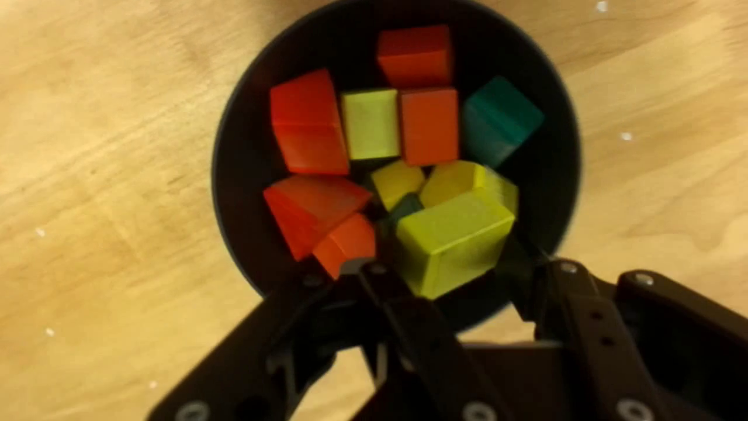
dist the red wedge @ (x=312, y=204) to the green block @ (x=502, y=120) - 10.3 cm
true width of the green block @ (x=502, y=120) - 3.7 cm
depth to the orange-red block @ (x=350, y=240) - 21.5 cm
